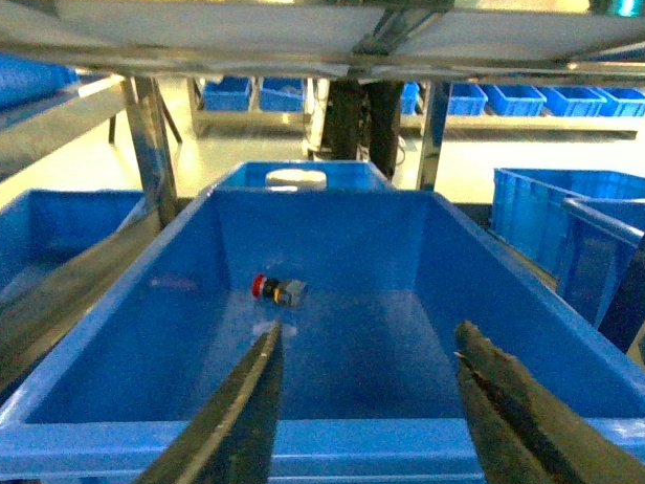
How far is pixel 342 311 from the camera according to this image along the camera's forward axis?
0.632m

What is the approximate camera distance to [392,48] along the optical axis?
1.367ft

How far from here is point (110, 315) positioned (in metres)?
0.290

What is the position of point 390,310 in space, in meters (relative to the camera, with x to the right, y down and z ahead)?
(0.101, 0.104, 0.632)

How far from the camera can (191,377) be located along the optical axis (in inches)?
18.74

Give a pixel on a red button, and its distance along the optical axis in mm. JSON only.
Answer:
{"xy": [276, 290], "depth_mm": 643}

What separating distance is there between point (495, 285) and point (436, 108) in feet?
2.144

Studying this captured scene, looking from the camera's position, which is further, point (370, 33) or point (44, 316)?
point (44, 316)

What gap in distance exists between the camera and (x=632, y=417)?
0.224m

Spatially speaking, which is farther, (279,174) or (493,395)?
(279,174)

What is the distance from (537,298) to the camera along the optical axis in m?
0.328

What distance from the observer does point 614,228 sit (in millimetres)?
522

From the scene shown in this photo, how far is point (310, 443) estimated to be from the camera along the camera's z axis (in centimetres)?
18.7

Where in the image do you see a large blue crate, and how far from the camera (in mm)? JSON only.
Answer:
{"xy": [111, 350], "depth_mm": 289}

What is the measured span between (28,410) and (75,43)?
0.377m

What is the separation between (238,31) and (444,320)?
0.404 meters

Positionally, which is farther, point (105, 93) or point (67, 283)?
point (105, 93)

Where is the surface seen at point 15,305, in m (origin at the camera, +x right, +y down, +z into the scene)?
(-0.397, 0.082, 0.547)

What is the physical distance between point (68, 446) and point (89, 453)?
0.034 feet
